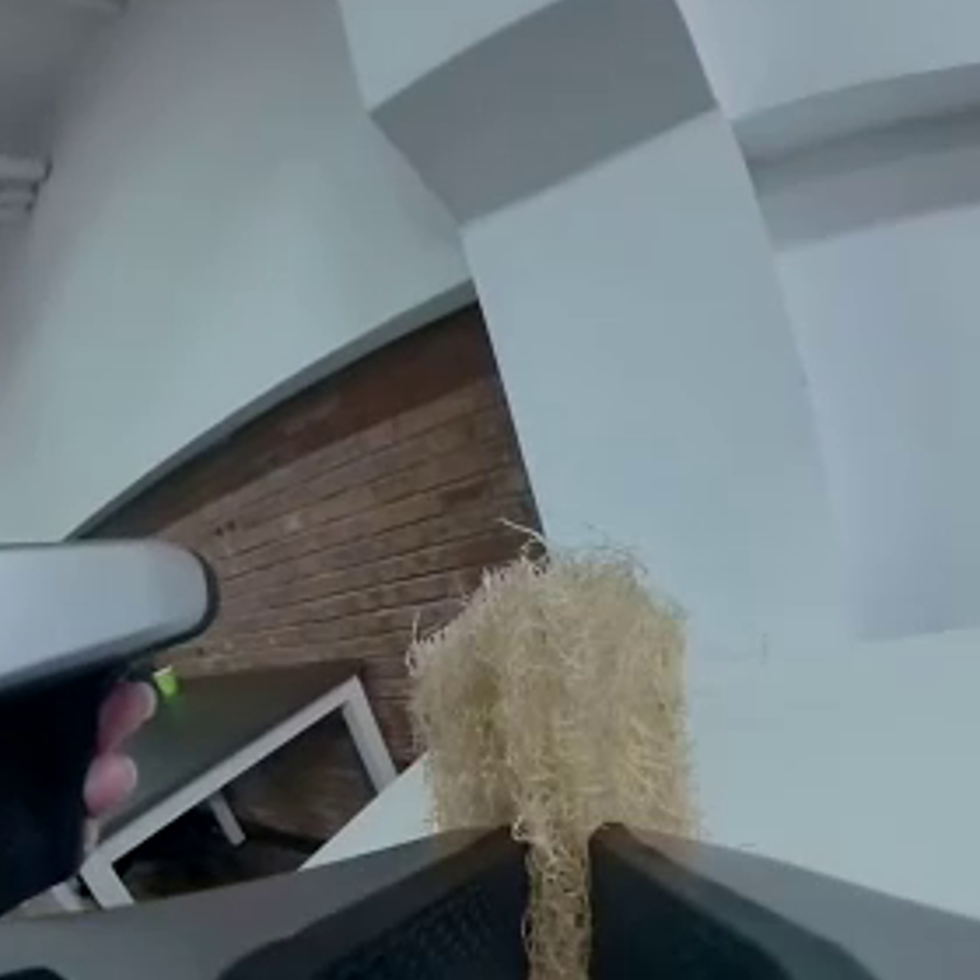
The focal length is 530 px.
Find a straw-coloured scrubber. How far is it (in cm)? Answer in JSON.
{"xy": [554, 694], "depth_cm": 10.7}
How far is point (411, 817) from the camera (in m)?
0.529
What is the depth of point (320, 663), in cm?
130.3
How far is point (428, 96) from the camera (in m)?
0.520
